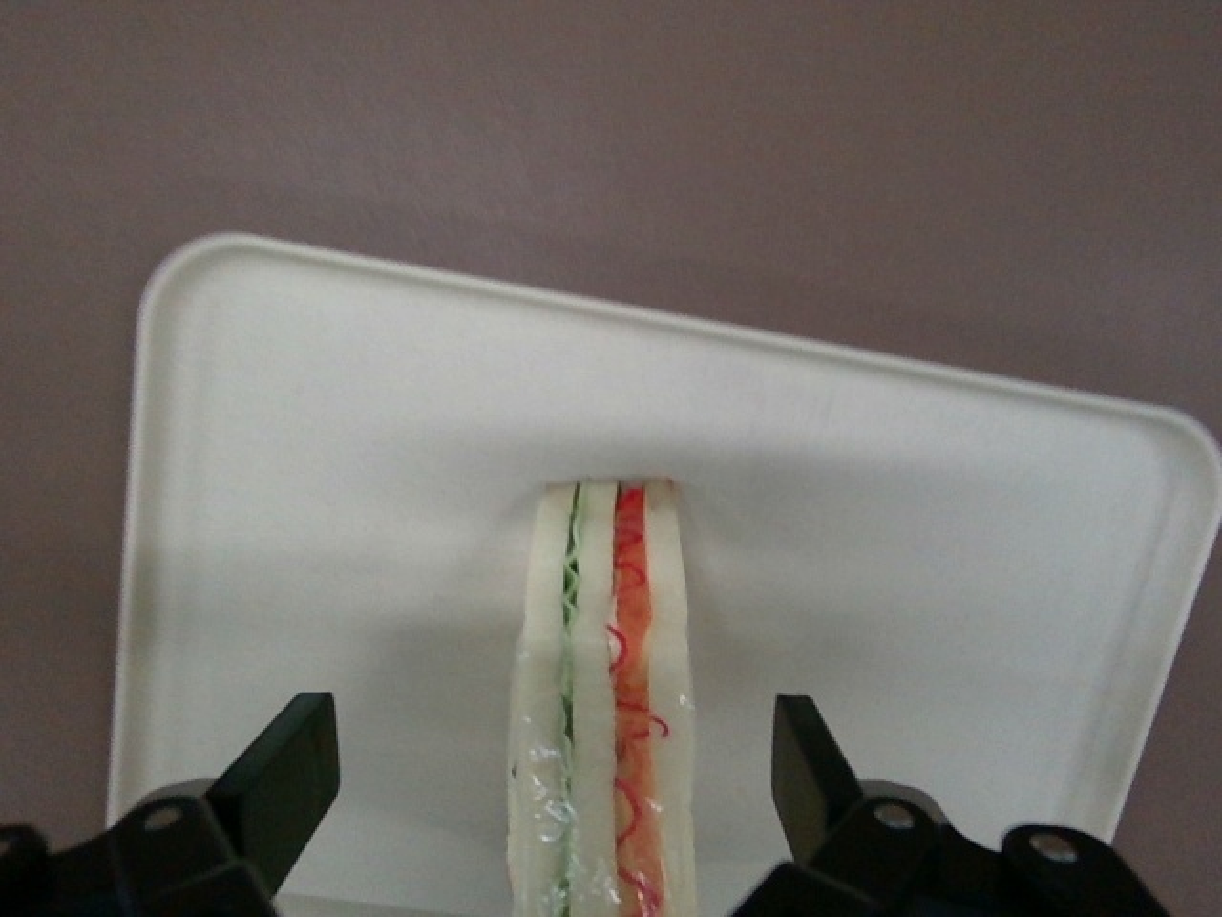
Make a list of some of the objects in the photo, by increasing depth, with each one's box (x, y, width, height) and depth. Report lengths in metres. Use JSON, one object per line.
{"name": "wrapped sandwich", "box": [508, 481, 187, 436], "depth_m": 0.181}
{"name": "white tray", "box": [109, 235, 1113, 680], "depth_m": 0.275}

